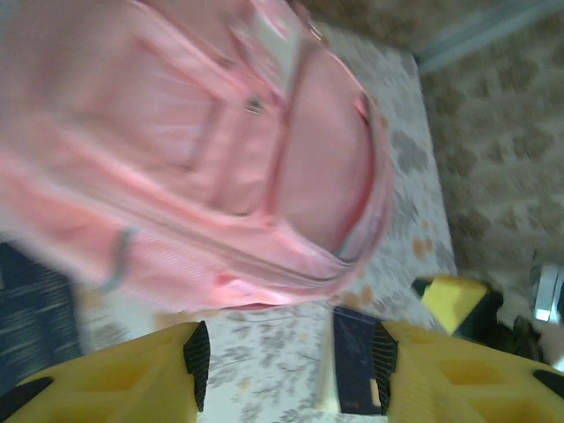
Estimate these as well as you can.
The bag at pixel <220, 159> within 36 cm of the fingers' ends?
Yes.
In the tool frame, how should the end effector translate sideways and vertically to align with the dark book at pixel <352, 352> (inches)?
The gripper should go 3.4 in right and 11.6 in down.
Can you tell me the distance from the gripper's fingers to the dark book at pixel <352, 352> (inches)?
Something like 15.9 in.
